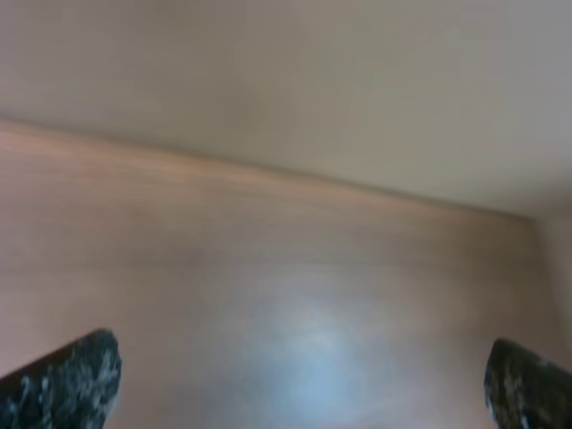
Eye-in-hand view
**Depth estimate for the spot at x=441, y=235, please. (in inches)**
21.9 inches

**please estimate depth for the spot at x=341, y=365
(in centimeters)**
37.4 centimeters

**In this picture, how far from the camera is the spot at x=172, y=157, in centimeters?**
32.8 centimeters

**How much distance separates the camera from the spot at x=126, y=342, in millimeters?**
267 millimeters

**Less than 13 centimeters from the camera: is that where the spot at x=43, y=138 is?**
nope

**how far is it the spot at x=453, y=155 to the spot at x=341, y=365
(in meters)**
0.255 meters

